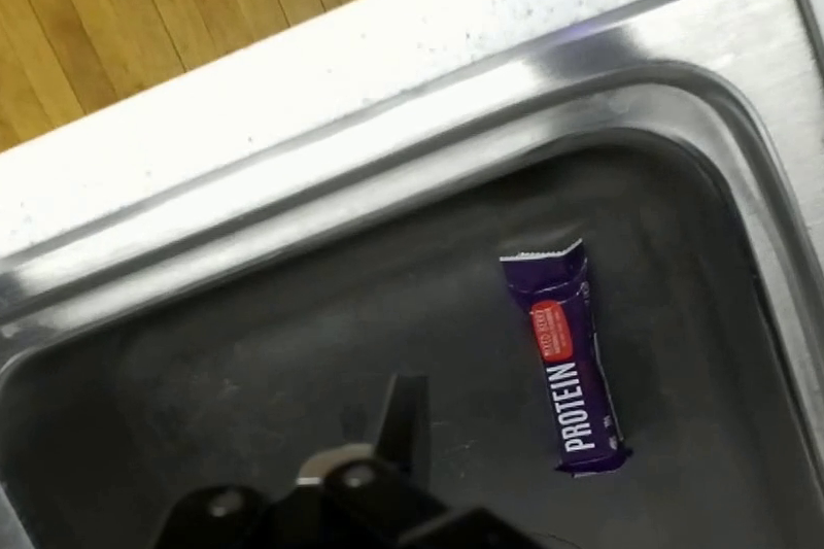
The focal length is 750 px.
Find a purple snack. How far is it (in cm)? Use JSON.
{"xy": [567, 372], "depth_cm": 43.7}
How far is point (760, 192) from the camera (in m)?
0.302
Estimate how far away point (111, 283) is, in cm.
32.7
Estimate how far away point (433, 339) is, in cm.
45.7
